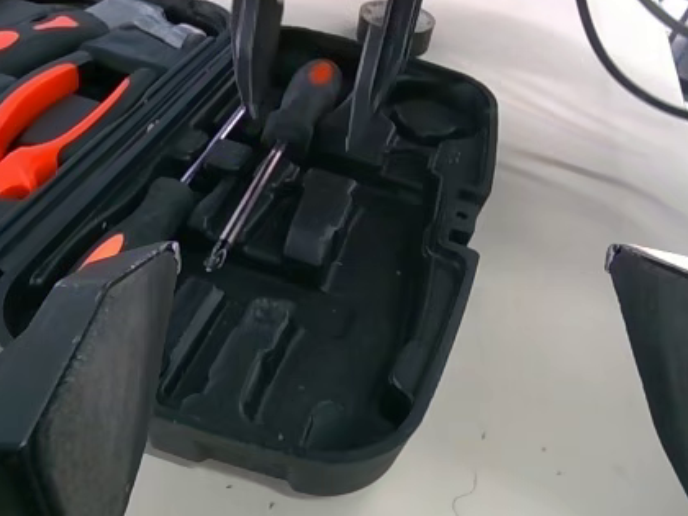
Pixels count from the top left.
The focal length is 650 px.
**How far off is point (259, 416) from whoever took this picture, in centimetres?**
18.6 cm

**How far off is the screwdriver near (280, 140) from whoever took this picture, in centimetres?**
26.5 cm

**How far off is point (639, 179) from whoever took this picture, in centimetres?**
32.0 cm

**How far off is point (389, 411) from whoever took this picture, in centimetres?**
19.6 cm

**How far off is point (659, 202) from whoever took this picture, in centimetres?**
30.9 cm

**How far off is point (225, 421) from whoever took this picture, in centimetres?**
17.6 cm

